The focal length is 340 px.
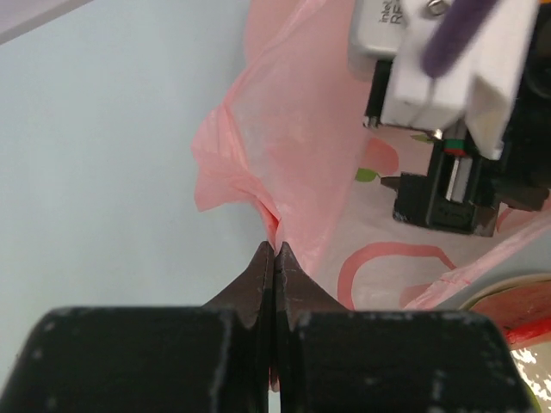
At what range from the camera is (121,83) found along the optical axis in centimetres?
39.8

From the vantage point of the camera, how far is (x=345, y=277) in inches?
12.78

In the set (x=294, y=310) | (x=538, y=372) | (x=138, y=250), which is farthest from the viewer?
(x=138, y=250)

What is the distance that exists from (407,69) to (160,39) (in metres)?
0.378

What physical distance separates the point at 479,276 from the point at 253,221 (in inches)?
8.61

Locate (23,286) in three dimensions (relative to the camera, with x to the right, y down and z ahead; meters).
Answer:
(-0.288, 0.093, 0.380)

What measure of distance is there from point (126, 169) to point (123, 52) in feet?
0.483

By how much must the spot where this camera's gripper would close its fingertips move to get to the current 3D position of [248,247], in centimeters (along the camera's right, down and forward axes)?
(-2.7, 2.4, 19.3)

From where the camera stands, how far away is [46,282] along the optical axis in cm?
37.6

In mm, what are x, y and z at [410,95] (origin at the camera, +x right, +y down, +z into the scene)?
(43, -36, 108)

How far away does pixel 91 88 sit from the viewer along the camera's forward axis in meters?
0.404

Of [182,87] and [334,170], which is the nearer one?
[334,170]

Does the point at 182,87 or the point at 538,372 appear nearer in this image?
the point at 538,372

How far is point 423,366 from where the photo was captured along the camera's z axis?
0.031 meters

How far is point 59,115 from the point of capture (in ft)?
1.333

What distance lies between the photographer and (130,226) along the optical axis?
368 mm

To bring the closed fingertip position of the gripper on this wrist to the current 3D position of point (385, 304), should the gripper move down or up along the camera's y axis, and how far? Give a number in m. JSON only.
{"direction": "down", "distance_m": 0.075}

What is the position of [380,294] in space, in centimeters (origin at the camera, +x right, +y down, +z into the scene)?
(10.0, 8.5, 31.9)

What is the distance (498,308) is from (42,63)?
56.1 cm

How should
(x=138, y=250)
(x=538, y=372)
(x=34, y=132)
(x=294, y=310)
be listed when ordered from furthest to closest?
(x=34, y=132) → (x=138, y=250) → (x=538, y=372) → (x=294, y=310)

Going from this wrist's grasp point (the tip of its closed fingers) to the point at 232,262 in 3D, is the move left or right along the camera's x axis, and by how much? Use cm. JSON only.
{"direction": "left", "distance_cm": 4.3}

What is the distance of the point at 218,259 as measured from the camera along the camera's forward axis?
1.134ft

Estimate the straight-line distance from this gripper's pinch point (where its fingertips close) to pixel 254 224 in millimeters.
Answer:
197

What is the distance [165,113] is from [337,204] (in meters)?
0.219

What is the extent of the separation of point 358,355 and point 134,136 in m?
0.403

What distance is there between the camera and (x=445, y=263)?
1.022 feet

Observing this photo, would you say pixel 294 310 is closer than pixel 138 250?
Yes
